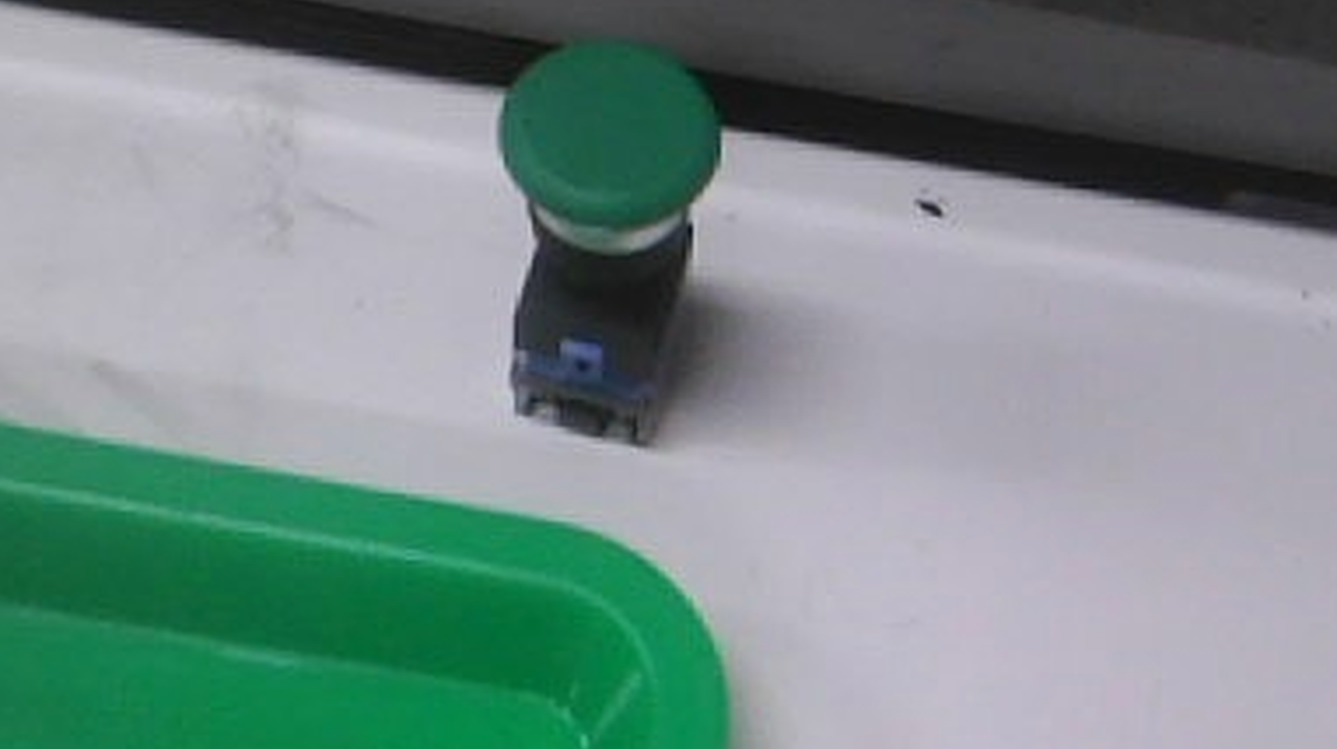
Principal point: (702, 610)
xyz of the green button relative to the camera, in centimetres, axes x right, y down, z forward.
-1.6, -8.2, 29.2

